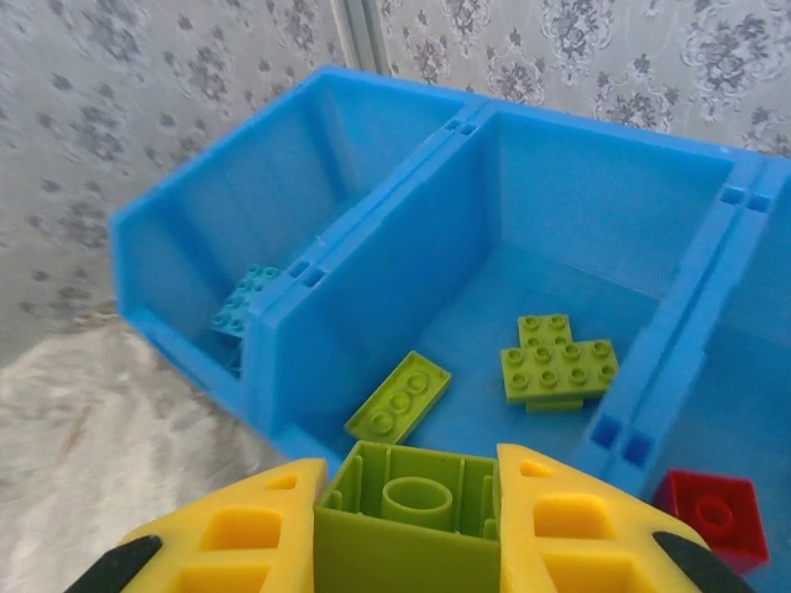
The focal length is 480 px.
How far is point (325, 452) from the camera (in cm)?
23.5
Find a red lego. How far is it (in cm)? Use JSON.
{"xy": [718, 505], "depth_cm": 20.0}
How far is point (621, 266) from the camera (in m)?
0.316
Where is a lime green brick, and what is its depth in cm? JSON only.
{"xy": [413, 388], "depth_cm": 29.8}
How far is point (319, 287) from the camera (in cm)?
22.9
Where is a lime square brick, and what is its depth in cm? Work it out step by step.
Position in the image: (572, 371)
Edge pixels: (557, 347), (563, 400)
Span in the image = √((563 − 557)² + (400 − 347)²) = 53 px
Physical span ≈ 3.1 cm
Depth = focal length × physical span / span in the image = 480 × 3.1 / 53 = 28.1 cm
